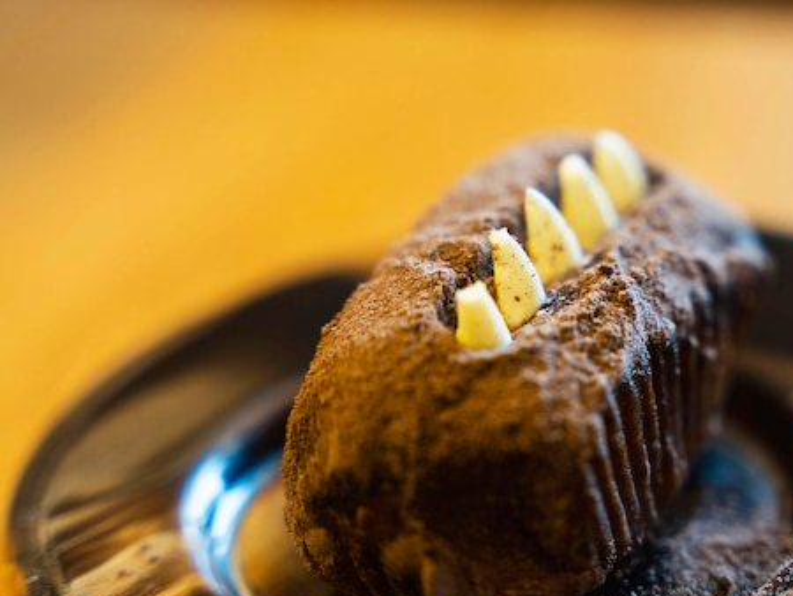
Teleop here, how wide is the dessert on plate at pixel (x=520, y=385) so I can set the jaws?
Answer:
5.3 cm
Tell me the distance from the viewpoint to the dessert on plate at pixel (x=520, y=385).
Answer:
23.2 cm
